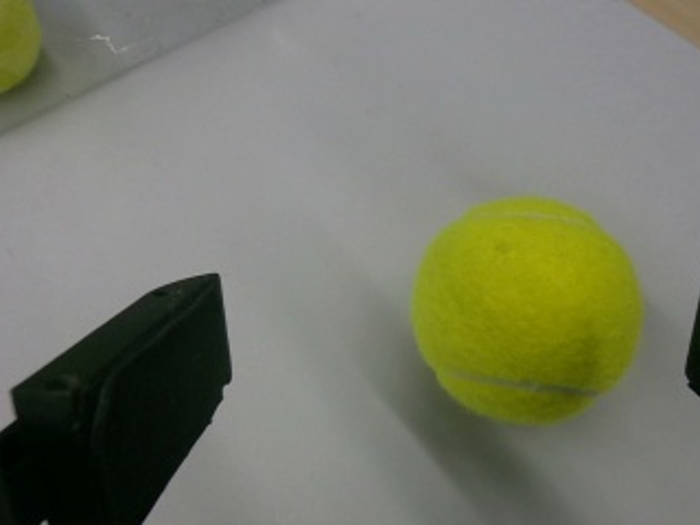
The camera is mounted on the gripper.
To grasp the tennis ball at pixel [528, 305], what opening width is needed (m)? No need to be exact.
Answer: 0.06 m
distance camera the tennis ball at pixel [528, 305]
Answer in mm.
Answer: About 113 mm.
